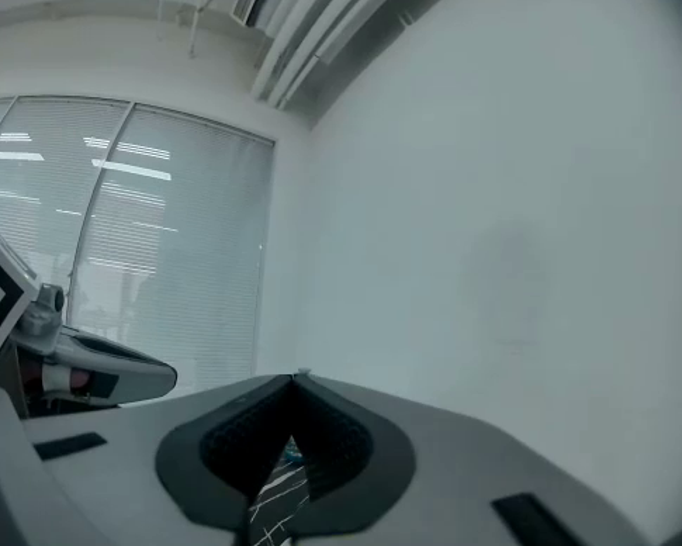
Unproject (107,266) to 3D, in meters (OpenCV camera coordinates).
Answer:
(-1.182, -0.028, 0.693)

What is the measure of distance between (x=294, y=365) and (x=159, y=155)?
61.81 inches

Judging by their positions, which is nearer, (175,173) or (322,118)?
(175,173)

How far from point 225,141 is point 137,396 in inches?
62.41

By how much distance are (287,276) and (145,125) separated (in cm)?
138.4

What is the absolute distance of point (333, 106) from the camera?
136.1 cm

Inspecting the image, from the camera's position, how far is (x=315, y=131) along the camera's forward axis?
151.9 cm

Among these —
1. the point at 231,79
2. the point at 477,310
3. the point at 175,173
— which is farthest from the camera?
the point at 231,79

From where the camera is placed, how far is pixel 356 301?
952 mm

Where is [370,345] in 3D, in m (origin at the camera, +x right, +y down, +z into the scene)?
(0.124, 0.291, 0.848)

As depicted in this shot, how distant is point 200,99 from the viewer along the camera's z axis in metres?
1.036

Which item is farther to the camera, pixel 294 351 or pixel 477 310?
pixel 294 351

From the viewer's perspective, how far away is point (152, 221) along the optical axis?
0.862 m

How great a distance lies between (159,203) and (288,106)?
133.9 cm

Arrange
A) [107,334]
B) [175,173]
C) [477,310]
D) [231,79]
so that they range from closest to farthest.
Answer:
[477,310] < [107,334] < [175,173] < [231,79]

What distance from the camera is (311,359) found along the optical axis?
3.715 ft

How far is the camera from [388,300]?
82.2 centimetres

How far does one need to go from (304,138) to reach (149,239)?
1.378 metres

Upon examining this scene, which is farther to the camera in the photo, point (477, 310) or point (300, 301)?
point (300, 301)

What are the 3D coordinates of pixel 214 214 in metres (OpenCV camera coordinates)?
(-0.742, -0.353, 1.091)

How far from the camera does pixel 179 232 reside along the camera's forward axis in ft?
3.138

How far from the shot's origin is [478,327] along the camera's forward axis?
0.559 meters

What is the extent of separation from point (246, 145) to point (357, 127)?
2.539 ft
